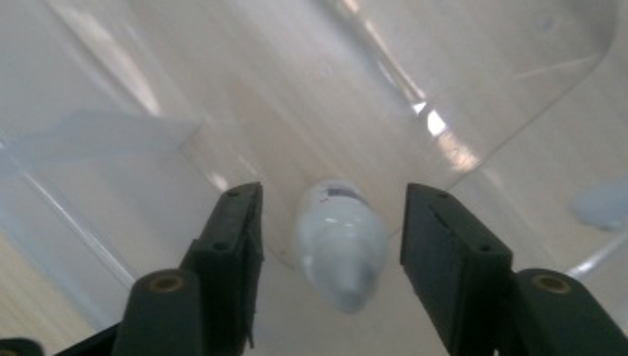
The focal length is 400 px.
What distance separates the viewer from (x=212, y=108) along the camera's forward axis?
166 mm

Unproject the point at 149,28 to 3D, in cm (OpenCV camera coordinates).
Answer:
(-6.7, -6.0, 16.0)

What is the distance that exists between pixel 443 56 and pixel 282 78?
66 mm

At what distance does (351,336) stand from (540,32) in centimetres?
15.2

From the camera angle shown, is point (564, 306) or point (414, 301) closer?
point (564, 306)

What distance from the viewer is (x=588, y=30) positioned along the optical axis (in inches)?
6.57

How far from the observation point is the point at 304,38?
0.163 m

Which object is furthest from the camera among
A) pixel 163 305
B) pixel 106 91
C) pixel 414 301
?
pixel 414 301

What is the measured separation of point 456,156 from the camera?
0.173 meters

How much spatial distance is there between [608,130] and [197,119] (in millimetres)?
172

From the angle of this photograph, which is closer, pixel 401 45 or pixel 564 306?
pixel 564 306

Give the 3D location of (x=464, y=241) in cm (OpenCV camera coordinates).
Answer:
(2.8, 1.2, 7.7)

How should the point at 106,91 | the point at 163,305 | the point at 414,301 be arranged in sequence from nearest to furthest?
the point at 163,305
the point at 106,91
the point at 414,301

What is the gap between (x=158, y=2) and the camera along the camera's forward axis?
0.520 feet

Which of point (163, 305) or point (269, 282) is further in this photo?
point (269, 282)

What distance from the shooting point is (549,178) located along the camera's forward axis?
0.176 metres

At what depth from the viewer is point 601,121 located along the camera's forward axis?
0.568 feet

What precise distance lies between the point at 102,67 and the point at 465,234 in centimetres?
15.3

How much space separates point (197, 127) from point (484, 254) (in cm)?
12.8

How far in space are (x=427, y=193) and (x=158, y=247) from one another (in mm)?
125

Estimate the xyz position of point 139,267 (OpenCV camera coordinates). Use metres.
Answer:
(-0.078, 0.040, 0.176)

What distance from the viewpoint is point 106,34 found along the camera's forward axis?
16.0 centimetres

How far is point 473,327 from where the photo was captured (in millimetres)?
75
